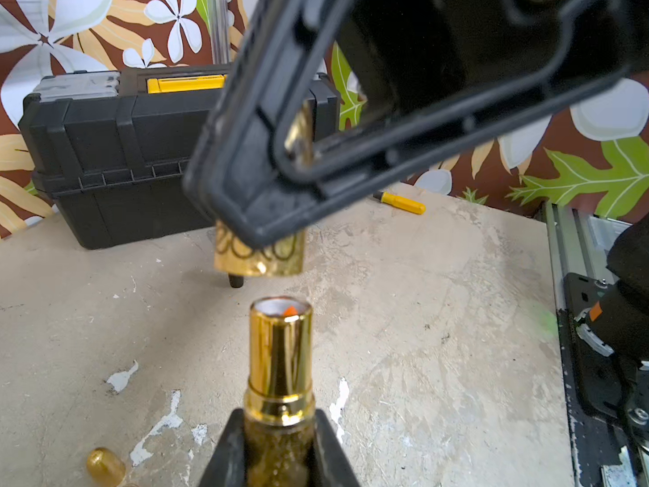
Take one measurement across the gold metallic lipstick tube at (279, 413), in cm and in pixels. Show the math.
Actual size: about 1.8 cm
Edges: (244, 413), (314, 413)
Apparent size = 314 - 244 = 70 px
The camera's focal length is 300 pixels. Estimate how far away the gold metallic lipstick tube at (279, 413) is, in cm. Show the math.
Depth = focal length * actual size / apparent size = 300 * 1.8 / 70 = 7.7 cm
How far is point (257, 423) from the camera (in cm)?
7.5
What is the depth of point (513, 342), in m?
0.34
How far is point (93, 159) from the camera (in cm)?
35.9
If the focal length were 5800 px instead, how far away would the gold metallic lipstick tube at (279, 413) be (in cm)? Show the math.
Depth = focal length * actual size / apparent size = 5800 * 1.8 / 70 = 149.1 cm
